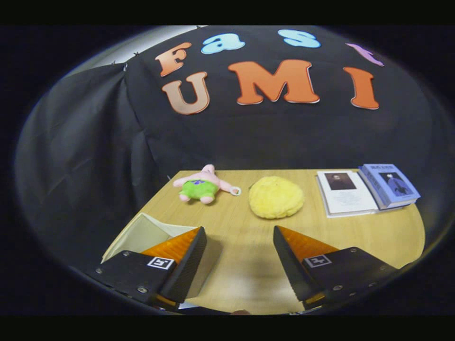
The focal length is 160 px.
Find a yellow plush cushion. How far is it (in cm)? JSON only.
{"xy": [276, 199], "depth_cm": 38.9}
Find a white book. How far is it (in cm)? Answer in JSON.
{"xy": [347, 198], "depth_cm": 41.1}
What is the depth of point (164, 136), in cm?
74.3
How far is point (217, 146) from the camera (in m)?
0.705
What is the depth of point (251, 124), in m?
0.598
